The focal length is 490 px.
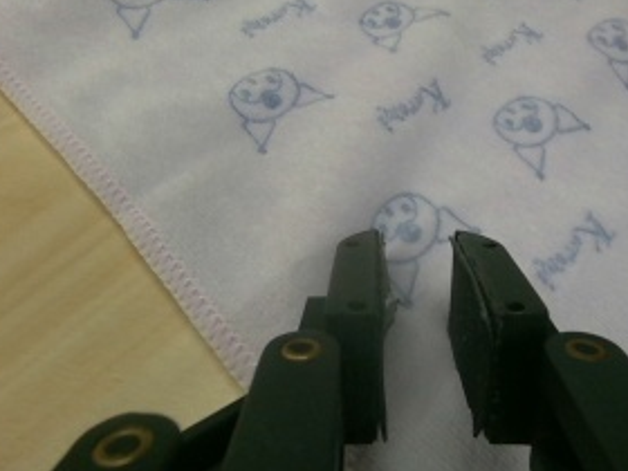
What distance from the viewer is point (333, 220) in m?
0.115

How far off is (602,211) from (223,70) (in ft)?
0.376

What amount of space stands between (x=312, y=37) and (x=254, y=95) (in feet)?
0.126

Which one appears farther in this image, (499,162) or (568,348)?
(499,162)

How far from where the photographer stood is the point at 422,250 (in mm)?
111

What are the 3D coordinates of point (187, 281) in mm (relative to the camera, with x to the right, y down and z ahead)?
(-25, 9, 100)

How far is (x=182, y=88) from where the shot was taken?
0.445 ft

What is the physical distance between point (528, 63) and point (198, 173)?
12.0 cm

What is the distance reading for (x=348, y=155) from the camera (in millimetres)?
127

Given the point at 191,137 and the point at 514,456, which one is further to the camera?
the point at 191,137

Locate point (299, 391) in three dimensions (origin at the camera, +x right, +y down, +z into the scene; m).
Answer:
(-0.002, 0.020, 0.062)

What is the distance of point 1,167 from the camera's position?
0.438 feet

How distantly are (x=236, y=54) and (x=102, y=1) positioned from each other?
4.3 cm

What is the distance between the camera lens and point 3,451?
0.330 feet

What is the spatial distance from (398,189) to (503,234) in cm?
2.9

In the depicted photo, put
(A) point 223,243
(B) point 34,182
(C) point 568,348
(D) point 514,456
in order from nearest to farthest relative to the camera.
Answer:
(C) point 568,348 → (D) point 514,456 → (A) point 223,243 → (B) point 34,182

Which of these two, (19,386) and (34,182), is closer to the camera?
(19,386)

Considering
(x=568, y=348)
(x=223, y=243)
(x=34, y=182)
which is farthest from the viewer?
(x=34, y=182)

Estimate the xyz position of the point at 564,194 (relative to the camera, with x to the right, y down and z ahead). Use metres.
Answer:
(0.070, -0.012, 0.129)

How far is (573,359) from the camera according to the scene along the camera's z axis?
62 millimetres

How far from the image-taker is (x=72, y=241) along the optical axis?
12.3cm

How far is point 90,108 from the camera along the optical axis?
0.127 meters
